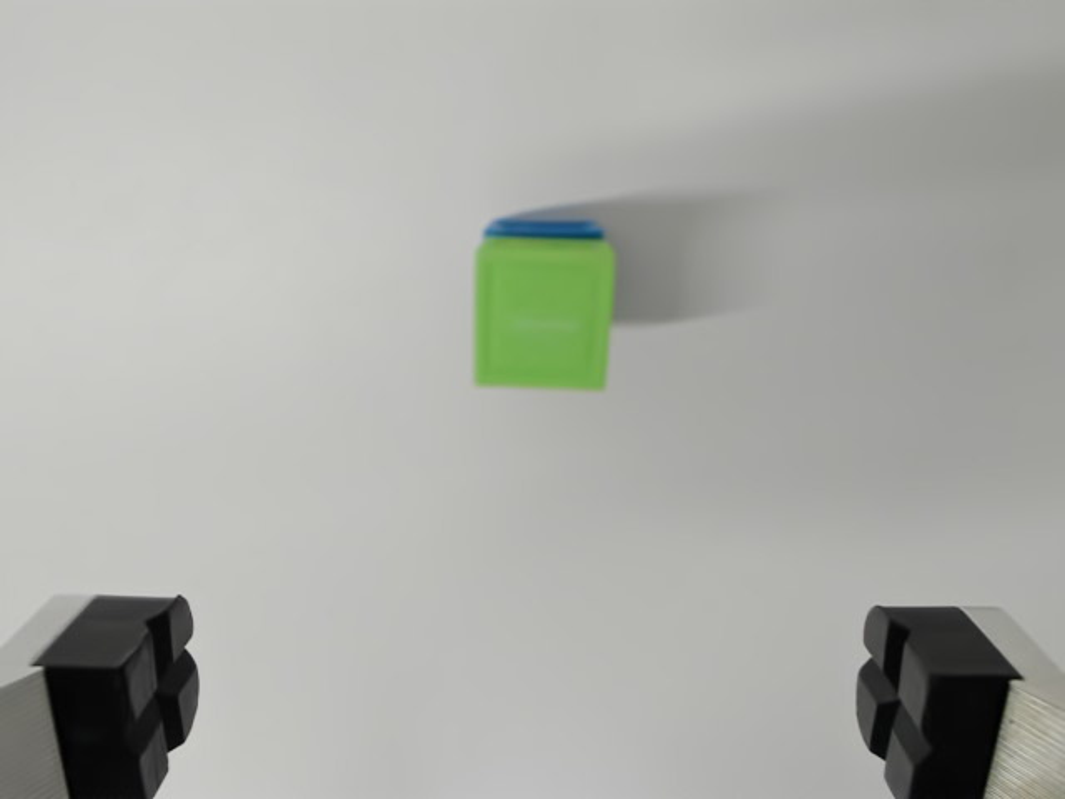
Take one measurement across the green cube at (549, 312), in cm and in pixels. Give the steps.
Actual size ≈ 5.2 cm
Edge pixels: (477, 310), (611, 314)
Size in pixels = √((611 - 477)² + (314 - 310)²) = 134 px
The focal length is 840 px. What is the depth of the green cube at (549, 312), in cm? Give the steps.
Distance from the camera = focal length × actual size / size in pixels = 840 × 5.2 / 134 = 32.6 cm
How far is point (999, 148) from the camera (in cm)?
40.5
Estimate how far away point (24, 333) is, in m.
0.434
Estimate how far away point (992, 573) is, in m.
0.469
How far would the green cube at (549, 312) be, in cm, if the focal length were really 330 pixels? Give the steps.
Distance from the camera = focal length × actual size / size in pixels = 330 × 5.2 / 134 = 12.8 cm
